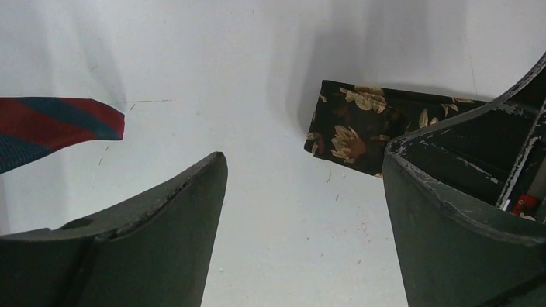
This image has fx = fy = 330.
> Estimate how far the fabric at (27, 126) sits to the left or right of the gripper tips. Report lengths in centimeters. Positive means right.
-13.6
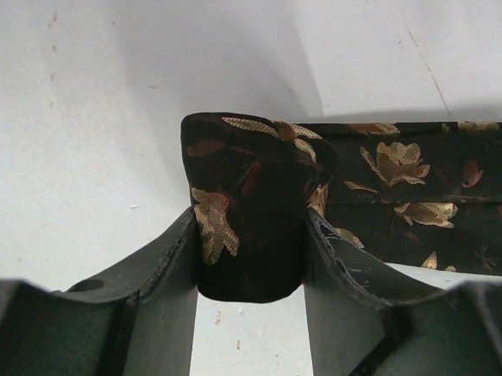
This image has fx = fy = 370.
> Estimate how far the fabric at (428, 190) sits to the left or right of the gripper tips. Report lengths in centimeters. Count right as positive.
8.3
